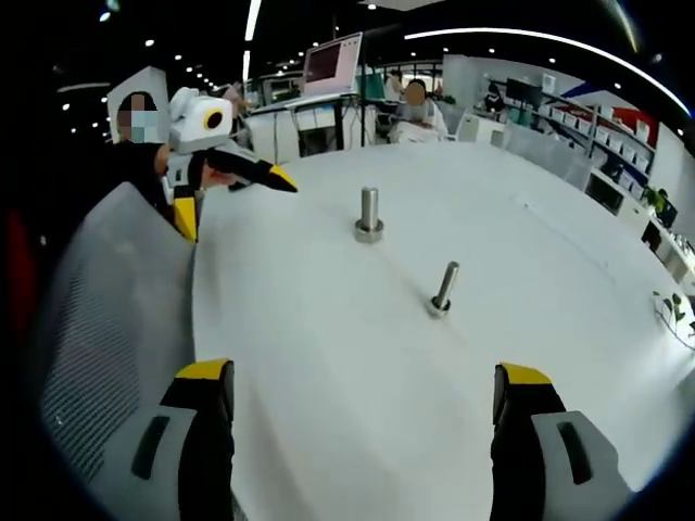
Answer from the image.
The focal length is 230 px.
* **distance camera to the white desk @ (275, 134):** 69 inches
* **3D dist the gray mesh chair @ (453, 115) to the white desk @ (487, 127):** 29 inches
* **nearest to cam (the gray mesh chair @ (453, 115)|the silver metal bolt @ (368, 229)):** The silver metal bolt
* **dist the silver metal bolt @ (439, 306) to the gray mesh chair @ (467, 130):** 135 inches
